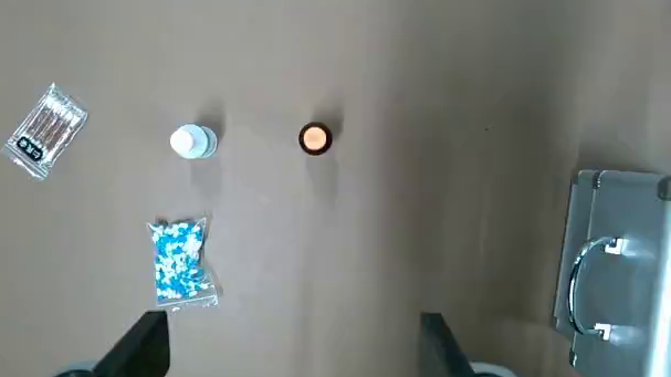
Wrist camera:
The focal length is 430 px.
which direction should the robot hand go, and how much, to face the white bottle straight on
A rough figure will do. 0.16 metres to the left; 0.05 metres up
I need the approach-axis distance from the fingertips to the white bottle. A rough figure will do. 0.40 metres
